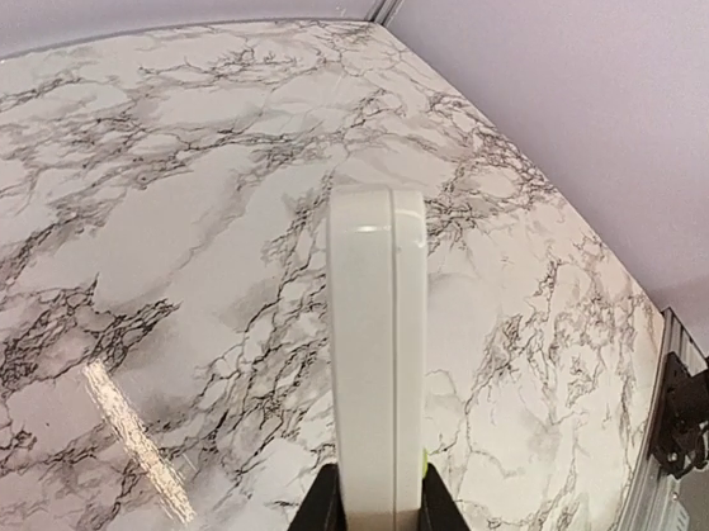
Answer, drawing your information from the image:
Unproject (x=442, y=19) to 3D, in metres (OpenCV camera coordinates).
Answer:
(0.148, -0.426, 0.647)

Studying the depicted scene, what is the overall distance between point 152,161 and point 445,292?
10.55 inches

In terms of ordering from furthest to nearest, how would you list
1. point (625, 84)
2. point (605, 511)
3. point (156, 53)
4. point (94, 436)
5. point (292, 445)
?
point (625, 84) → point (156, 53) → point (605, 511) → point (292, 445) → point (94, 436)

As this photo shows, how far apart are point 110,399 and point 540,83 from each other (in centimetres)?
67.6

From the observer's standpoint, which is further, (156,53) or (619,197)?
(619,197)

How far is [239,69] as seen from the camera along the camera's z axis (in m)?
0.425

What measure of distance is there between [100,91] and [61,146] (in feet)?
0.263

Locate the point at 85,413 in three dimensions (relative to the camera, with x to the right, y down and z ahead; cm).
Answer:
(-14.9, 8.1, 19.5)

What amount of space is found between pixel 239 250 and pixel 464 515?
245 millimetres

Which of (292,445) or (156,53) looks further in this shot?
(156,53)

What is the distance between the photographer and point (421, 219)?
0.063m

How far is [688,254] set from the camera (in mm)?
525

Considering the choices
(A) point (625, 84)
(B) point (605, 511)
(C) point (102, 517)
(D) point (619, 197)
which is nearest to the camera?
(C) point (102, 517)

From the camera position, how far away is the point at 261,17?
0.541m

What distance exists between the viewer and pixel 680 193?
50.3 centimetres

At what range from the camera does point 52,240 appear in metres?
0.237

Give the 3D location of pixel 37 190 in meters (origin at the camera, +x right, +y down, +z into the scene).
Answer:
(-0.229, -0.053, 0.248)

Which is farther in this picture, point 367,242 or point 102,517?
point 102,517

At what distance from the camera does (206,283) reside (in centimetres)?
27.4

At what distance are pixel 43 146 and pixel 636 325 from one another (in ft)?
2.259

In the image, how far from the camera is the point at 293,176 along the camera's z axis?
0.365m

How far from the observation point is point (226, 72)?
0.412m

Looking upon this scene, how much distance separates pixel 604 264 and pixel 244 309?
50.5 centimetres
